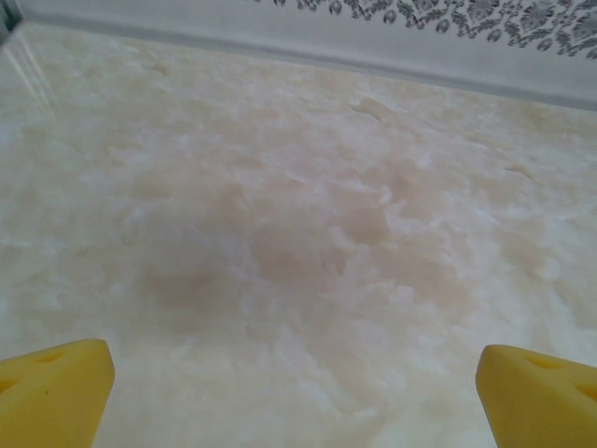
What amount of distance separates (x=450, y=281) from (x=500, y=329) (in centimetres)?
4.7

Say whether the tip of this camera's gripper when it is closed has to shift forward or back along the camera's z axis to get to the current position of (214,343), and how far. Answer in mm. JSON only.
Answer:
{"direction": "forward", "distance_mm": 138}

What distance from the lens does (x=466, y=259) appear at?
0.291 m

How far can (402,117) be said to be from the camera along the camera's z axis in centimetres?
37.3

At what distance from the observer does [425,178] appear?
1.087ft

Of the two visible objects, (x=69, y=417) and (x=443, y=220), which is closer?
(x=69, y=417)

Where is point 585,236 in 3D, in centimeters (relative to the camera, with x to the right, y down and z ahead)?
(25.9, 0.8, 32.0)

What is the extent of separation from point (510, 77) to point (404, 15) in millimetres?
152

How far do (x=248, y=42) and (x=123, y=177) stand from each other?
224 mm

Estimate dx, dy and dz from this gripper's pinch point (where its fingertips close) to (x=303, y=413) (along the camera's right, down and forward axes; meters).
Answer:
(0.006, 0.076, 0.124)

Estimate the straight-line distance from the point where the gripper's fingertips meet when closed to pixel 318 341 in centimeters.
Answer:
15.4

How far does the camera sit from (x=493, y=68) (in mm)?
426

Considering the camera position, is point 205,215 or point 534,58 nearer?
point 205,215

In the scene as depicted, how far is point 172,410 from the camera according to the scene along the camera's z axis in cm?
20.9

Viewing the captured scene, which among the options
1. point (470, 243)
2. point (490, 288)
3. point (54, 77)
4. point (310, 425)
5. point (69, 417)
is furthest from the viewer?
point (54, 77)

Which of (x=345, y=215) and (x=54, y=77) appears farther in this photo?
(x=54, y=77)

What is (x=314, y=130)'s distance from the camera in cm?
34.6

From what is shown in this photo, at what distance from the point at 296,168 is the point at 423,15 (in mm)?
233

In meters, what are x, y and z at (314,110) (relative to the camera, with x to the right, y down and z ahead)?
(0.022, -0.114, 0.360)

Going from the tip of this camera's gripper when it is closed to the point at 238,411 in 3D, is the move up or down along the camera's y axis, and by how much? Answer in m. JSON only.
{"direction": "down", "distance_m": 0.073}

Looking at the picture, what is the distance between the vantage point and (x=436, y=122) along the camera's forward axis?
37.5 cm

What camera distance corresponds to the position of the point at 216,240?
0.271 m

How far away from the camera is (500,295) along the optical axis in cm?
27.7

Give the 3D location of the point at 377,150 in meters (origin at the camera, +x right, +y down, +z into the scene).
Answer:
(0.079, -0.071, 0.342)

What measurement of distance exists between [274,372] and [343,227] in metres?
0.122

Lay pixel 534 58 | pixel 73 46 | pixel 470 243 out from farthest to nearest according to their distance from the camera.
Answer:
pixel 534 58 → pixel 73 46 → pixel 470 243

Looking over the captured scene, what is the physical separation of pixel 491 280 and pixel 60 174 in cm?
34.6
